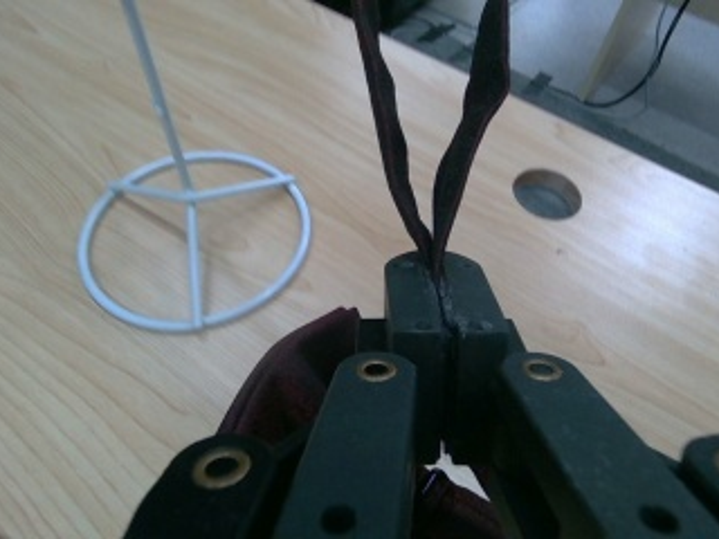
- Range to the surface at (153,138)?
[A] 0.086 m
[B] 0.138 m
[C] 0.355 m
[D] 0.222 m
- [C] 0.355 m
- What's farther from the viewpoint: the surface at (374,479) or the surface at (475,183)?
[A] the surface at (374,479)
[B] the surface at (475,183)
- [B] the surface at (475,183)
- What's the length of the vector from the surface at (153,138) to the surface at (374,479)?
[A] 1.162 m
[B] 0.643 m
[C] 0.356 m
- [C] 0.356 m
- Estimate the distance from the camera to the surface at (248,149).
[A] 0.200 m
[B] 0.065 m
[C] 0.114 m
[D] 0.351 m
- [D] 0.351 m
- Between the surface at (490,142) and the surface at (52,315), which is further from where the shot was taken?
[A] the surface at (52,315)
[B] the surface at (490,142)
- [B] the surface at (490,142)
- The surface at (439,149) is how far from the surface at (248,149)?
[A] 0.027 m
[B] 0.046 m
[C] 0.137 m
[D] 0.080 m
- [C] 0.137 m
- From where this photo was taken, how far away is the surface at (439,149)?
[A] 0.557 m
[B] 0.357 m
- [B] 0.357 m
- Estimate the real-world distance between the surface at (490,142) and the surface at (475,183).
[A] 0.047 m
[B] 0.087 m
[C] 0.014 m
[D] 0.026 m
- [A] 0.047 m
